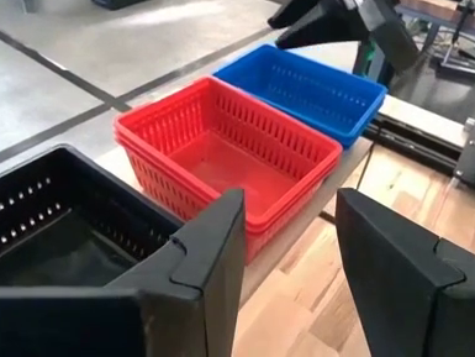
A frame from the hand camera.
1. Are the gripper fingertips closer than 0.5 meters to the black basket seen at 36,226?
yes
